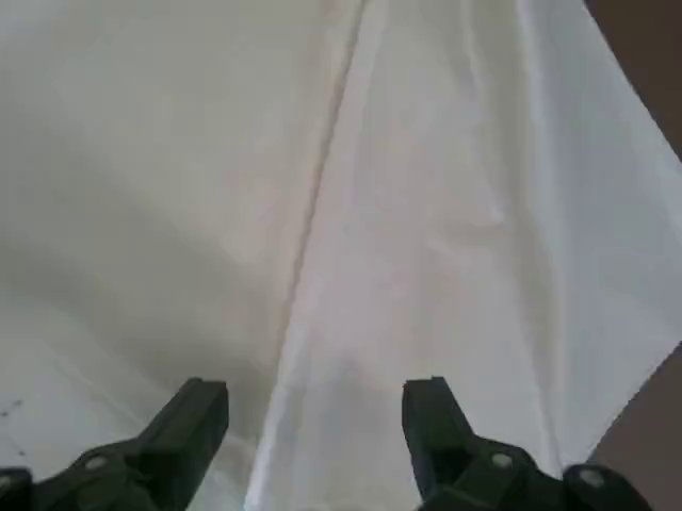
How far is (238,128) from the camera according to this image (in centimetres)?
21.1

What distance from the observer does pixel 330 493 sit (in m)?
0.244

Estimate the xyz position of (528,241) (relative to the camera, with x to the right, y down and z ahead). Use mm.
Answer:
(118, -12, 264)

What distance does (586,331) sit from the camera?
286 mm

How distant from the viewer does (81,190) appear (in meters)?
0.195

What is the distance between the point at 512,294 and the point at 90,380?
0.245 metres

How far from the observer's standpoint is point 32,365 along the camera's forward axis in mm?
196

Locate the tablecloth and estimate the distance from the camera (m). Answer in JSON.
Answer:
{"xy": [426, 213], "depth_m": 0.243}

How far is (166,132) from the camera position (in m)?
0.202

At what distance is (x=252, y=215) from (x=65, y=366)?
0.384 feet

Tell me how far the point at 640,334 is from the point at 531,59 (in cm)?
21.2

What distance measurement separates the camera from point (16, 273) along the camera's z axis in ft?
0.625

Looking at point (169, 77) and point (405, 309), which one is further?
point (405, 309)

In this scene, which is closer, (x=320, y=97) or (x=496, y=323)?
(x=320, y=97)

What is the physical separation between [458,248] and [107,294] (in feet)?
0.638

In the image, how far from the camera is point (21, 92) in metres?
0.185

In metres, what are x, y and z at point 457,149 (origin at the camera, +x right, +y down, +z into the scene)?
(0.067, -0.066, 0.244)
